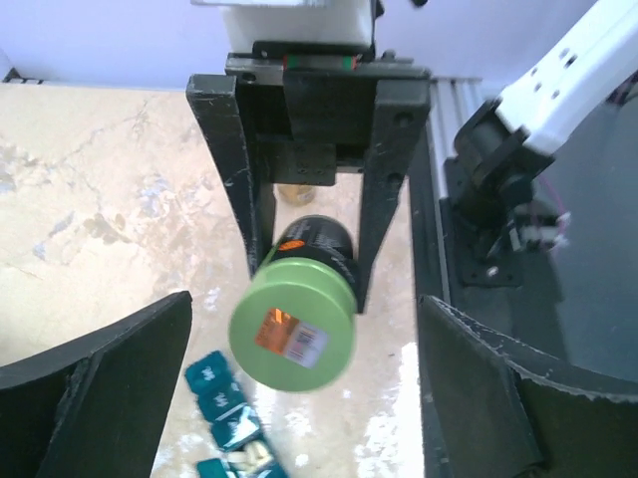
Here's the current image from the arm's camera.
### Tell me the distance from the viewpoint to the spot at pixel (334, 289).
Around 15.1 centimetres.

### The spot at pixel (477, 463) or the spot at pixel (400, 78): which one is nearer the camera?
The spot at pixel (477, 463).

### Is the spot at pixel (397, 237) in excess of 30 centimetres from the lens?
Yes.

